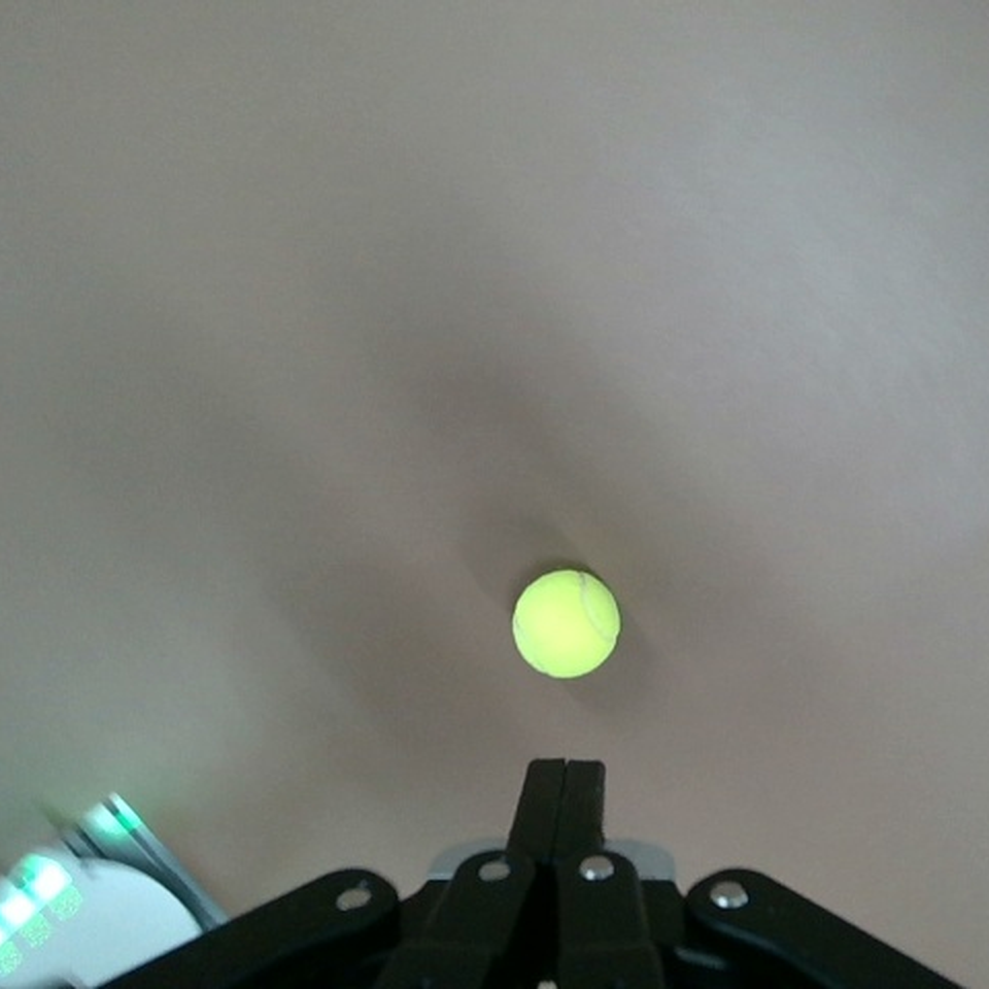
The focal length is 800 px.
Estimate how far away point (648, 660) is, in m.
0.511
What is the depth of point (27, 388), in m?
0.499
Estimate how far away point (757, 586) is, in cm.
49.3
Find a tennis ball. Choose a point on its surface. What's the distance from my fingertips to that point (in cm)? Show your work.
Where the fingertips would meet: at (564, 805), depth ≈ 16.4 cm
Tennis ball: at (563, 619), depth ≈ 47.5 cm
Forward = object depth - fingertip depth = 47.5 - 16.4 = 31.1 cm
Right of the fingertips ≈ -2.0 cm
Down from the fingertips ≈ 0.6 cm
Total distance = √(forward² + right² + down²) = √(31.1² + (-2.0)² + 0.6²) = 31.2 cm
